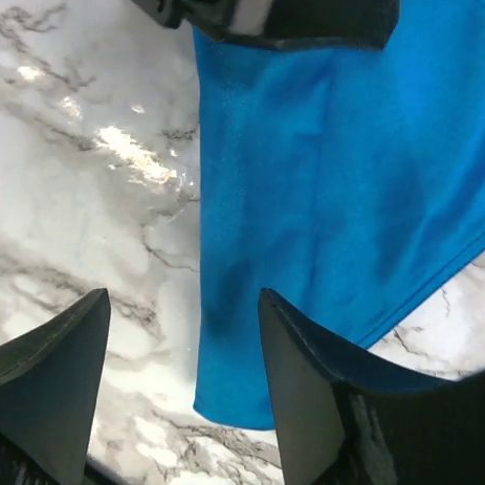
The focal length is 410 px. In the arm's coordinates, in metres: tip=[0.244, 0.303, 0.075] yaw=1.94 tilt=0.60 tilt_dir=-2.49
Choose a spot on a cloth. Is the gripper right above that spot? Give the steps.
Cloth: at (362, 172)
Going straight down, the gripper lands at: (208, 252)
Error right in the picture: about 0.069 m
Error up in the picture: about 0.040 m
Picture right, in the arm's axes = (cos(yaw), sin(yaw)) = (cos(1.94), sin(1.94)) = (-0.361, 0.933)
Picture up, in the arm's axes = (-sin(yaw), cos(yaw)) = (-0.933, -0.361)
Move = error right * picture right + error up * picture up = 0.069 * (-0.361, 0.933) + 0.040 * (-0.933, -0.361) = (-0.062, 0.050) m
New position = tip + move = (0.244, 0.303) + (-0.062, 0.050) = (0.182, 0.353) m
Length of the move = sqrt((-0.062)^2 + 0.050^2) = 0.080 m
Lined up (within 0.02 m)? 0.080 >= 0.02, so no
